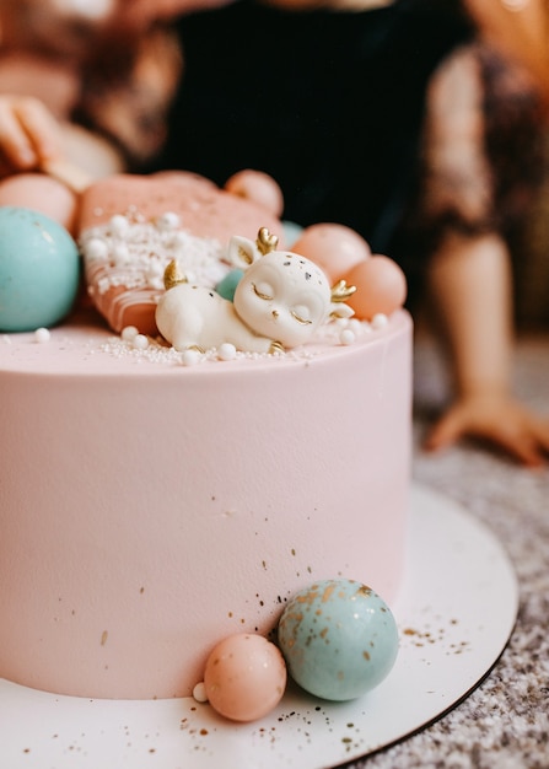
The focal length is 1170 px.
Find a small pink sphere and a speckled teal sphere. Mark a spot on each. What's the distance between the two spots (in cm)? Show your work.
Small pink sphere: pixel (245, 677), depth ≈ 36.9 cm
Speckled teal sphere: pixel (338, 639), depth ≈ 37.1 cm
Offset in the image plane ≈ 3.2 cm
Depth offset = 37.1 − 36.9 = 0.2 cm
Distance = √(offset in the image plane² + depth offset²) = √(3.2² + 0.2²) = 3.2 cm
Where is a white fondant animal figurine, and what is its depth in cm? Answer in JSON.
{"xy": [257, 302], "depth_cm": 38.3}
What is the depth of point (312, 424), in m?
0.387
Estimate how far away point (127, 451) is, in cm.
37.1
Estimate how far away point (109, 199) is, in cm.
44.4
